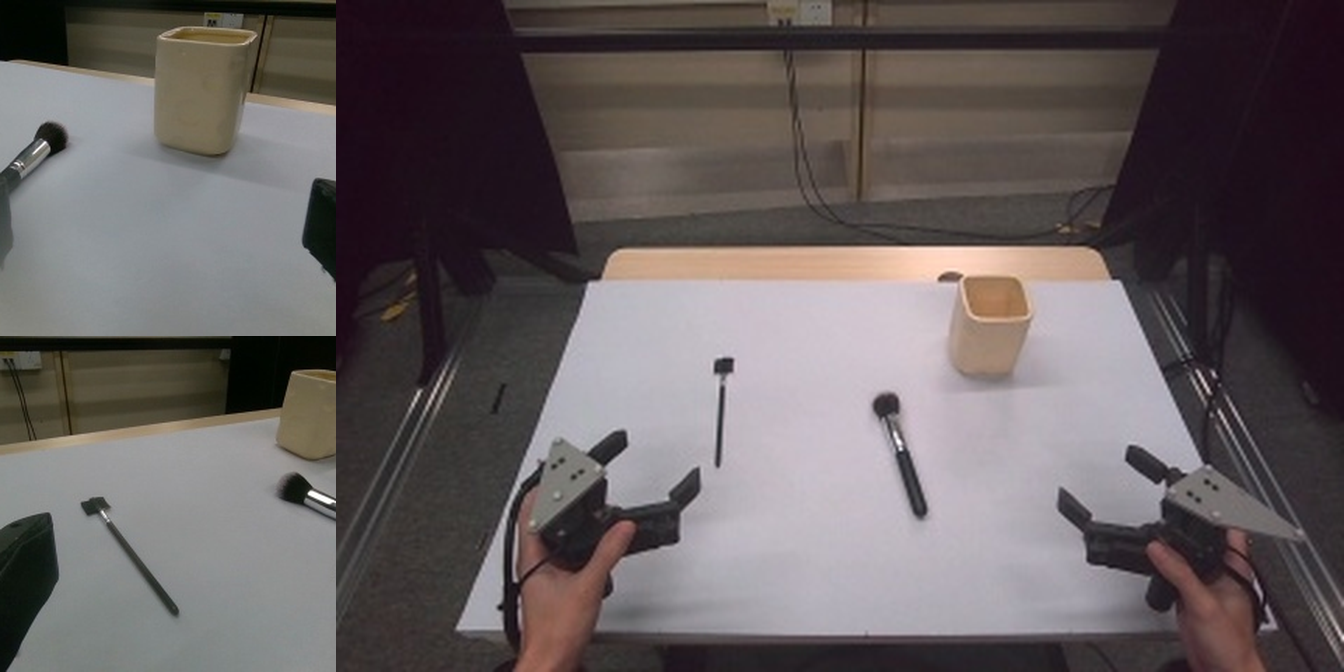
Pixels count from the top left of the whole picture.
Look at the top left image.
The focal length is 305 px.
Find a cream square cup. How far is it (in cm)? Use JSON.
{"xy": [205, 87], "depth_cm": 26.7}
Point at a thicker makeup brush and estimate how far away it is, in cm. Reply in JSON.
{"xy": [29, 156], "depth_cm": 28.6}
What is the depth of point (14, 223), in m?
0.233
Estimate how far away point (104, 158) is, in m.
0.308
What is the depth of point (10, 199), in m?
0.257
